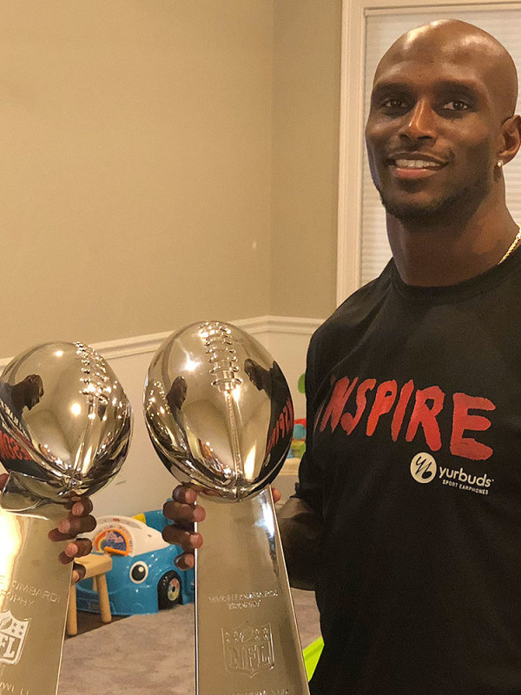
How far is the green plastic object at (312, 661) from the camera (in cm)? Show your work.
Edges: (322, 638), (307, 679)
True size ≈ 11.0 cm
Size in the image = sqrt((322 - 307)^2 + (679 - 638)^2) = 44 px
Focal length ≈ 1080 px
Depth = focal length * true size / size in the image = 1080 * 11.0 / 44 = 270.0 cm
